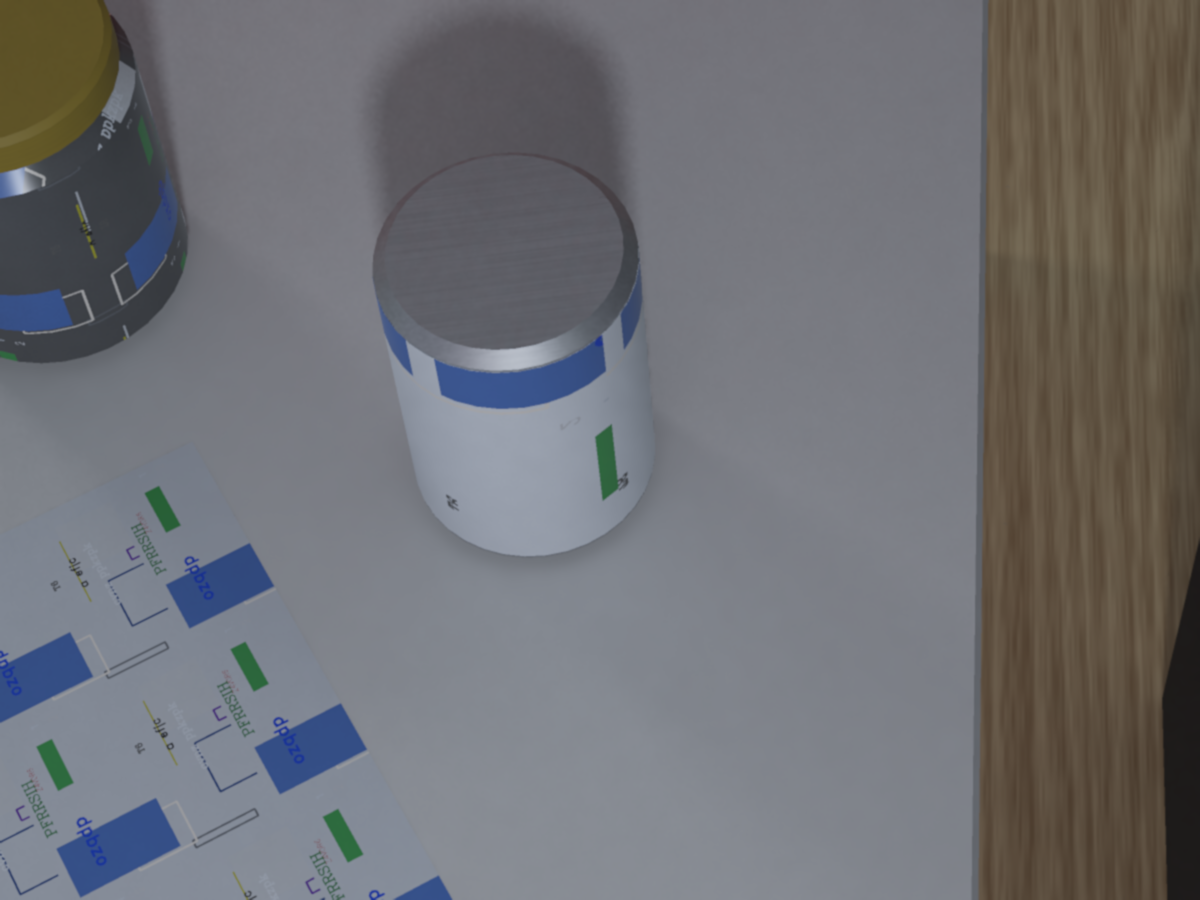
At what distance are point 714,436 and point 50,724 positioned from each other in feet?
0.72

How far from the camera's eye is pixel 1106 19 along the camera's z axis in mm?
1838

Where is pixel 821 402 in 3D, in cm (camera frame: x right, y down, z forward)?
(6.9, -1.5, 88.7)

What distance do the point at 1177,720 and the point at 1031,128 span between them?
0.45 m

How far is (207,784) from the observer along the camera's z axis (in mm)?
830

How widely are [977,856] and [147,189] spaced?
0.32 m

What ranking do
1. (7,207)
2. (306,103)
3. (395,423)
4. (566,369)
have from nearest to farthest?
(566,369), (7,207), (395,423), (306,103)

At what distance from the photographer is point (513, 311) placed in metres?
0.78

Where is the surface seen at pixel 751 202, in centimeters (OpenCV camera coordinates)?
(4.9, -8.0, 92.9)

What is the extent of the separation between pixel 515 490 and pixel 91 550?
0.14 m

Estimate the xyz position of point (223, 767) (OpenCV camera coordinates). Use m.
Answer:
(-0.109, 0.092, 0.833)

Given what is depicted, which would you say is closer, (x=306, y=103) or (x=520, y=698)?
(x=520, y=698)

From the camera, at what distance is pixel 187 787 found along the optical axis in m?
0.83

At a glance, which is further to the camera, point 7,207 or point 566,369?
point 7,207

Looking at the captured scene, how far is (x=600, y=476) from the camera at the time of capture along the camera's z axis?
833 millimetres

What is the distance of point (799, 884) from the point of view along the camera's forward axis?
2.634 ft

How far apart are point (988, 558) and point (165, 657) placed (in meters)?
0.86

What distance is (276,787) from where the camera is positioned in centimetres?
82.8

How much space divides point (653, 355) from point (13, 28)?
219 mm

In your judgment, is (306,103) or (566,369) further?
(306,103)

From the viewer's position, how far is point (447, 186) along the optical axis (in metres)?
0.80

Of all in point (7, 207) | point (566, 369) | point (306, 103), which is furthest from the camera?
point (306, 103)

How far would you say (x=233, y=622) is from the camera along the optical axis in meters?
0.86
